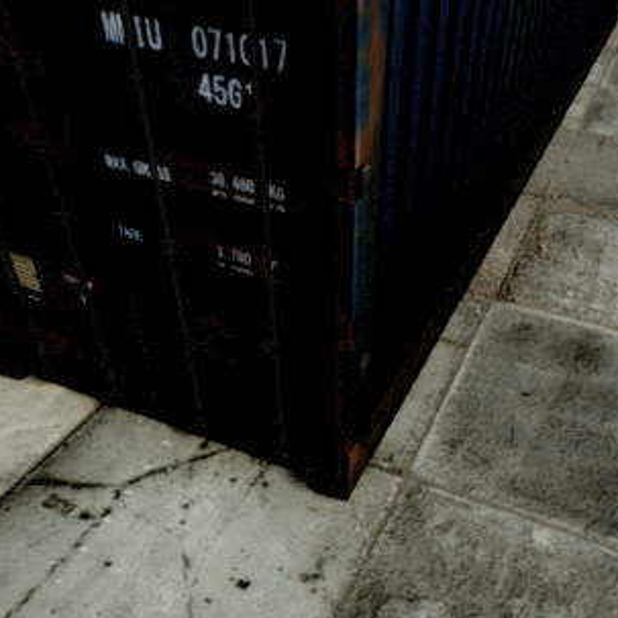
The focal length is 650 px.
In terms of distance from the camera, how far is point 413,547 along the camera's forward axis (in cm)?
330

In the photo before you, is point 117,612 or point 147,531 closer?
point 117,612

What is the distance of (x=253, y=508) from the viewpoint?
3.55 m

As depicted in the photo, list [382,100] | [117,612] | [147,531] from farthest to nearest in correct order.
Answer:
1. [147,531]
2. [117,612]
3. [382,100]

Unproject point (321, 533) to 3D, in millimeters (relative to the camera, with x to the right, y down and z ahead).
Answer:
(76, 1207, 3404)

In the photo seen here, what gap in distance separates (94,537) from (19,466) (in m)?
0.75

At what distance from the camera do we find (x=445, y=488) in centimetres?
361

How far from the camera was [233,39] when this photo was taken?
2465 mm

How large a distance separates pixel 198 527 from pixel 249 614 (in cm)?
60

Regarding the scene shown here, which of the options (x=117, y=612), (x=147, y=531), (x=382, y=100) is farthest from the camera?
(x=147, y=531)

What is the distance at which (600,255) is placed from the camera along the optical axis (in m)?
5.63

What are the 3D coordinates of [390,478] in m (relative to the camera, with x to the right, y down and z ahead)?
(0.48, 0.99, 3.69)

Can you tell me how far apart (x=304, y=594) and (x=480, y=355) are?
2183 mm

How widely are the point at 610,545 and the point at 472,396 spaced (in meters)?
1.29

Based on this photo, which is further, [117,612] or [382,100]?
[117,612]

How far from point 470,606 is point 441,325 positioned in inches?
88.9

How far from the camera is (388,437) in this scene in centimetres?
395

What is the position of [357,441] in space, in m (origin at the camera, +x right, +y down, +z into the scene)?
(0.27, 0.72, 3.44)

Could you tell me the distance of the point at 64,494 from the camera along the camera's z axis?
3692 millimetres

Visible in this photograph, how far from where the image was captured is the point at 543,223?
241 inches

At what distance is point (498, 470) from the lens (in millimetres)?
3702

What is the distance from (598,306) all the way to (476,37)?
2.37 metres
